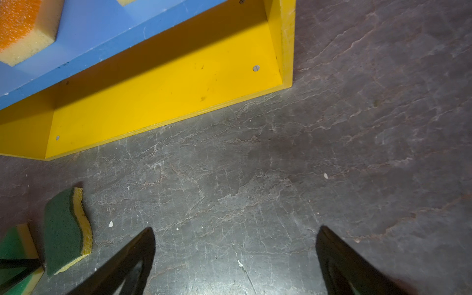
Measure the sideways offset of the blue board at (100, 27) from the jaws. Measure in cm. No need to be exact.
11cm to the left
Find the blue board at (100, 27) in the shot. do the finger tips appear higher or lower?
lower
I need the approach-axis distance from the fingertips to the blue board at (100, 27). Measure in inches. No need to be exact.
4in
